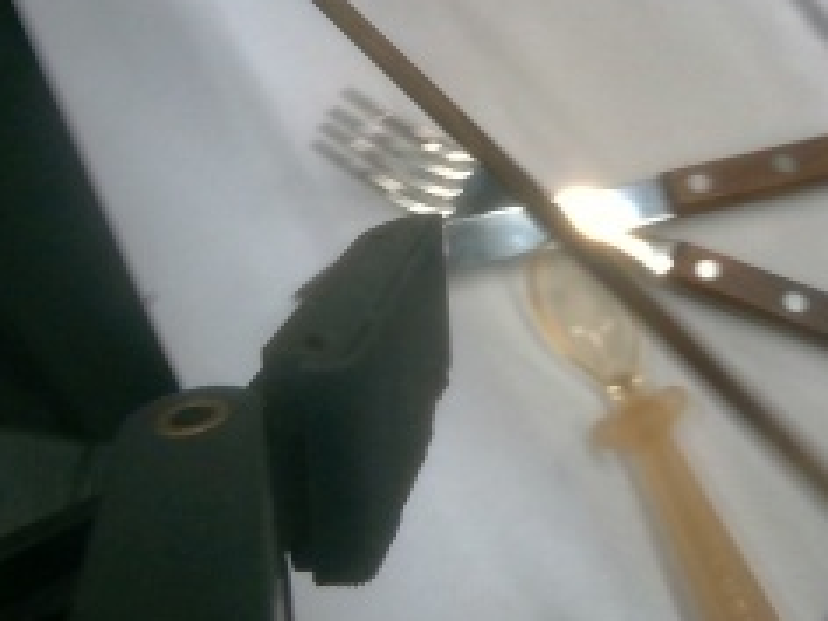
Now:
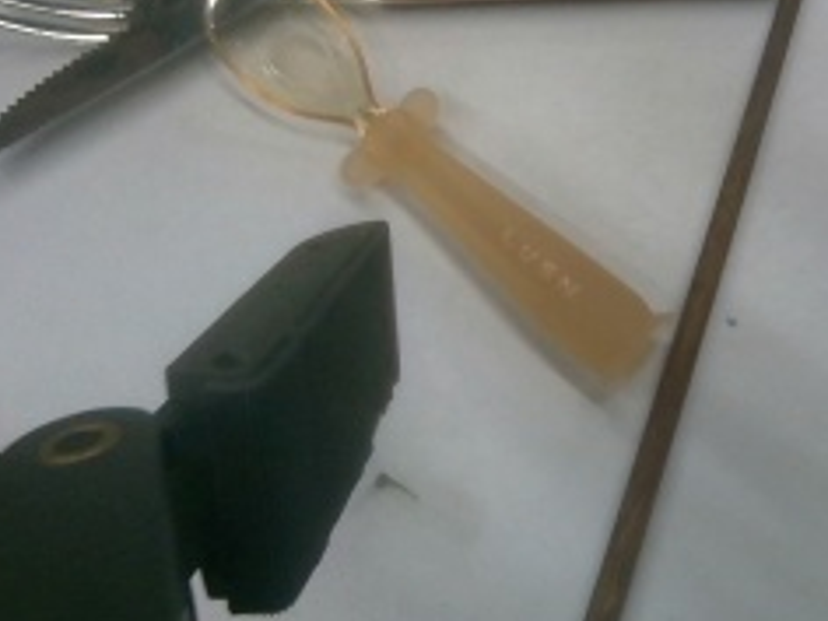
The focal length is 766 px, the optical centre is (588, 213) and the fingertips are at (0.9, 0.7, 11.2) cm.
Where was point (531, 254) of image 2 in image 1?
[731, 588]
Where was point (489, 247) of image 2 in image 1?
[697, 564]
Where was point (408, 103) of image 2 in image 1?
[664, 396]
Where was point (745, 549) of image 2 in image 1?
out of view
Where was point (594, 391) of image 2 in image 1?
out of view
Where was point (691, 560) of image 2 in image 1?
out of view
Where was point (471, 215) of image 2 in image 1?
[689, 526]
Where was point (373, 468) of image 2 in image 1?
out of view
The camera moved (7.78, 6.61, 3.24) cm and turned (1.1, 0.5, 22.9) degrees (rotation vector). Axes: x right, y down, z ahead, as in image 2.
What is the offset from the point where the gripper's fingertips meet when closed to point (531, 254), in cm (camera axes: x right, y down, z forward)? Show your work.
Same point in image 1: (731, 588)
Lens distortion: small
With the camera's turn undone = (731, 588) rotated by (-1.1, -0.5, -22.9) degrees = (864, 520)
Parallax in x = 864 - 531 = 333 px
Pixels from centre = 864 - 588 = 276 px
Depth = (focal length × move right - pixels from centre × move ahead) / parallax = (766 × 7.78 - 276 × 3.24) / 333 = (5959.48 - 894.24) / 333 = 5065.24 / 333 = 15.2 cm
Right of the camera = (x - centre x) × depth / focal length = (531 - 588) × 15.2 / 766 = -1.1 cm
Down from the camera = (y - centre y) × depth / focal length = (254 - 213) × 15.2 / 766 = 0.8 cm
From the fingertips = (right, down, depth) - fingertips = (-1.1, 0.8, 15.2) - (0.9, 0.7, 11.2) = (-2.0, 0.1, 4.0) cm
Between the fingers? no
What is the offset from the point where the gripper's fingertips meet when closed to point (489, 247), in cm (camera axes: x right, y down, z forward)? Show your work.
Same point in image 1: (697, 564)
Lens distortion: small
With the camera's turn undone = (697, 564) rotated by (-1.1, -0.5, -22.9) degrees = (823, 511)
Parallax in x = 823 - 489 = 334 px
Pixels from centre = 823 - 588 = 235 px
Depth = (focal length × move right - pixels from centre × move ahead) / parallax = (766 × 7.78 - 235 × 3.24) / 334 = (5959.48 - 761.4) / 334 = 5198.08 / 334 = 15.6 cm
Right of the camera = (x - centre x) × depth / focal length = (489 - 588) × 15.6 / 766 = -2.0 cm
Down from the camera = (y - centre y) × depth / focal length = (247 - 213) × 15.6 / 766 = 0.7 cm
From the fingertips = (right, down, depth) - fingertips = (-2.0, 0.7, 15.6) - (0.9, 0.7, 11.2) = (-2.9, 0.0, 4.4) cm
Between the fingers? no
